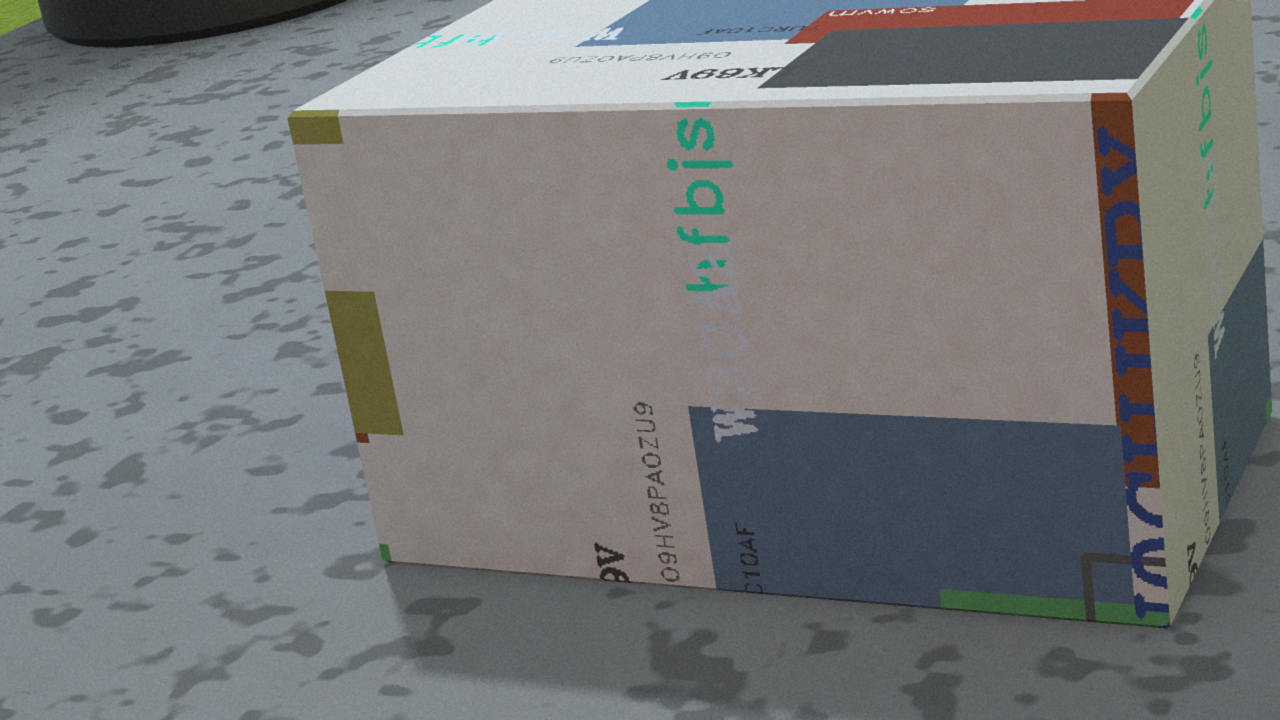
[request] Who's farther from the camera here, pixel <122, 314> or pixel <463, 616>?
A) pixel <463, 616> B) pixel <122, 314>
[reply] B
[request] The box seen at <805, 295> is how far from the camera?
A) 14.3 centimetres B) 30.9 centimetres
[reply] B
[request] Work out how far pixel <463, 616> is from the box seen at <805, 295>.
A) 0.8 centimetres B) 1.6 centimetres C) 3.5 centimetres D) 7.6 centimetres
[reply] D
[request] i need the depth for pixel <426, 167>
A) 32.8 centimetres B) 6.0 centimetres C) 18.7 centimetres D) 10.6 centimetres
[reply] A
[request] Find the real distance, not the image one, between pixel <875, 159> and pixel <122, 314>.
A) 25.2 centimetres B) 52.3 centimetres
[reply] A
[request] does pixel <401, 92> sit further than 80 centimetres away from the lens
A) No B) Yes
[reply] A
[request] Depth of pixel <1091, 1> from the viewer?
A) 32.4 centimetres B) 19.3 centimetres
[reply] A
